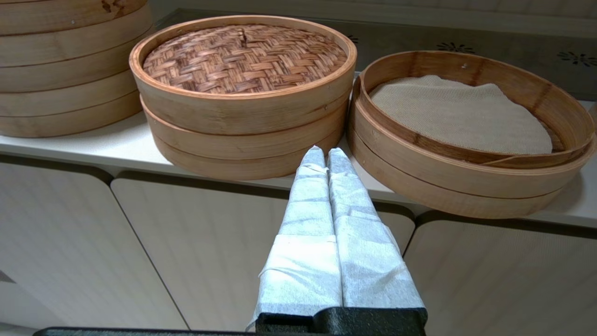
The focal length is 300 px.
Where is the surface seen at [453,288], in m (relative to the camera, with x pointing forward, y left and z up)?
(0.423, -0.215, -0.162)

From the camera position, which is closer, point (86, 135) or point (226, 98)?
point (226, 98)

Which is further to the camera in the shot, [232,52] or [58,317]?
[58,317]

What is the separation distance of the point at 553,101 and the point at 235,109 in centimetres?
38.0

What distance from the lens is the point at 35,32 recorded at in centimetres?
32.2

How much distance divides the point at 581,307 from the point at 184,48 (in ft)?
2.003

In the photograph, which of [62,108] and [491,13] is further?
[491,13]

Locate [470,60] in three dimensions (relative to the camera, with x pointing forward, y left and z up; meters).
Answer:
(0.429, -0.243, 0.159)

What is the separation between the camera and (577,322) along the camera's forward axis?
17.11 inches

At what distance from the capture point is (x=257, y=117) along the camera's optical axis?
28.6 cm

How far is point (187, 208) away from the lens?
0.387 meters

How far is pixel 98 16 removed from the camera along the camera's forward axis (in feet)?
1.130

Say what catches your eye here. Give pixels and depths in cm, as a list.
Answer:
- bamboo steamer lid [245, 59]: 35.3 cm

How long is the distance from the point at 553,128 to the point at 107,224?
2.007 feet

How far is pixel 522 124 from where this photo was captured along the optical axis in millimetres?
369

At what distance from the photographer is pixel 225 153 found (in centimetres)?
30.8

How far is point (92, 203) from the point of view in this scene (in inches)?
16.65

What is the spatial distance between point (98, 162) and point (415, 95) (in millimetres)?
416
